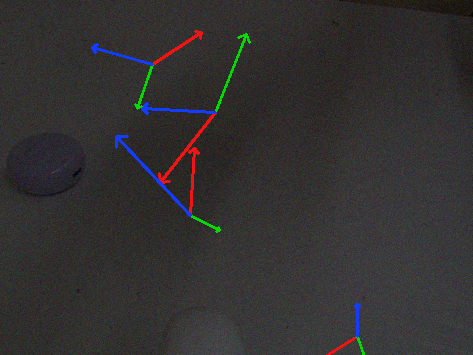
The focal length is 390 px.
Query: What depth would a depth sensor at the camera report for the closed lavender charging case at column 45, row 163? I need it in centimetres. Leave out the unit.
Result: 25.1
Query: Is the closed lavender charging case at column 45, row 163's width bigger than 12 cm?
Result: no
